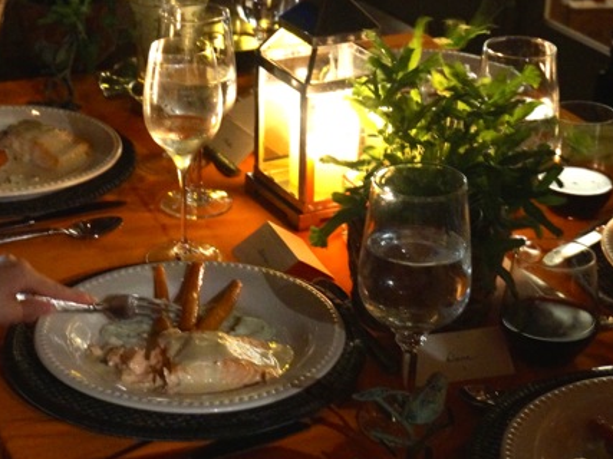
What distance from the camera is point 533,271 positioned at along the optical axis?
4.09 ft

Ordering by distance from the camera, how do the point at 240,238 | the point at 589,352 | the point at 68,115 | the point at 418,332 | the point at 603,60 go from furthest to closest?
the point at 603,60 > the point at 68,115 > the point at 240,238 > the point at 589,352 > the point at 418,332

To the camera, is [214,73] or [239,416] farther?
[214,73]

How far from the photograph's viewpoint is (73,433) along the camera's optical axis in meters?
1.10

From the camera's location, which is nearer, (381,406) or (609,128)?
(381,406)

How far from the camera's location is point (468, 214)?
3.68 ft

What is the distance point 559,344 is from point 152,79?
0.58 meters

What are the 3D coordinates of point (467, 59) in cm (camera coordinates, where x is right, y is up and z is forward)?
(27, 29, 196)

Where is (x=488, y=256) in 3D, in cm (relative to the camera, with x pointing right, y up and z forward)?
(19, -3, 123)

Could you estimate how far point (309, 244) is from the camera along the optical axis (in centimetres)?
153

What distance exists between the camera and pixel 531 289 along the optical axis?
1248mm

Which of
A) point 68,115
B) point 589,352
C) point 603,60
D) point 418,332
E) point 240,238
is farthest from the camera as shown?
point 603,60

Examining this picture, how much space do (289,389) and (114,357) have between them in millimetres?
193

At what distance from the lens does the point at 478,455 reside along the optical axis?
1057mm

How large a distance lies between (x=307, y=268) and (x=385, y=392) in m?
0.36

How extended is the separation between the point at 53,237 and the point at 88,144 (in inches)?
11.5

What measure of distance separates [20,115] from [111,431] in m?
0.90

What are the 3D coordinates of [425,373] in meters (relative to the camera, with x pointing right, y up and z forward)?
(0.12, -0.15, 1.19)

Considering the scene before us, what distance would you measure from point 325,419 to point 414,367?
0.10 metres

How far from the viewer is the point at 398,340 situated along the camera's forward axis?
1.12 meters

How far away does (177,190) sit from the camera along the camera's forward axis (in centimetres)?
168

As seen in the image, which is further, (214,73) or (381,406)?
(214,73)

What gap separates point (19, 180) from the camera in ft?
5.45
